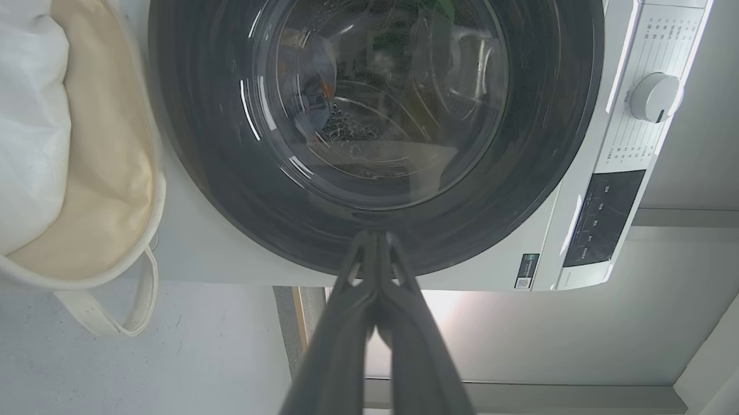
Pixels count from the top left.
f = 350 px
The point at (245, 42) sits 15.7 in from the camera.
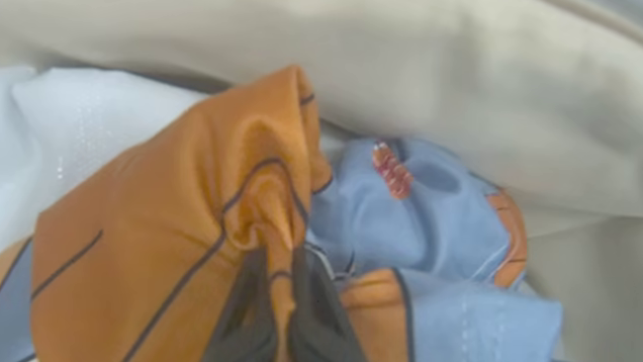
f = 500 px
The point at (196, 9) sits 5.0 in from the camera.
